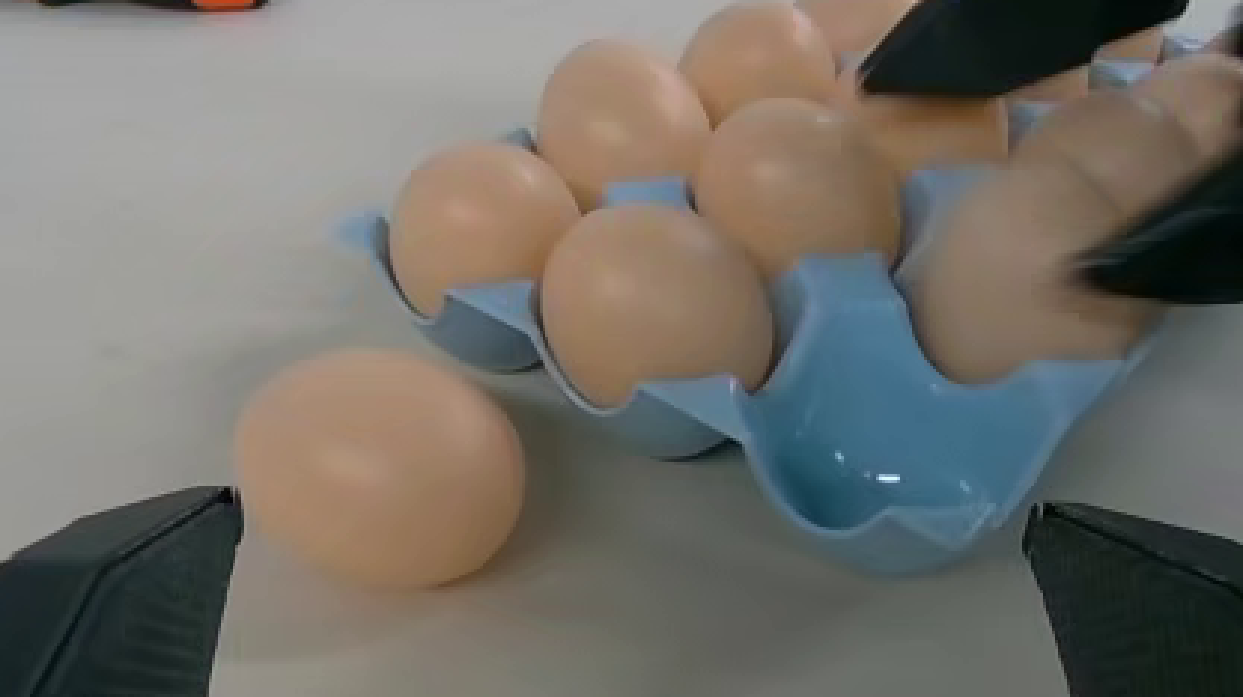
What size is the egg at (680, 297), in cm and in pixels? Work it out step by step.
Physical size ~ 4.0 cm
Endpoints: (540, 316), (765, 286)
Size in pixels = sqrt((765 - 540)**2 + (316 - 286)**2) = 227 px
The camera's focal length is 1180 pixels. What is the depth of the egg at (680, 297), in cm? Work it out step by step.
Distance from the camera = focal length * physical size / size in pixels = 1180 * 4.0 / 227 = 20.8 cm
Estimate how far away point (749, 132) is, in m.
0.235
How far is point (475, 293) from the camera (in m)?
0.227
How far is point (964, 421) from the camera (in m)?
0.204
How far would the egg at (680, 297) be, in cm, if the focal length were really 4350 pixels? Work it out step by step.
Distance from the camera = focal length * physical size / size in pixels = 4350 * 4.0 / 227 = 76.7 cm
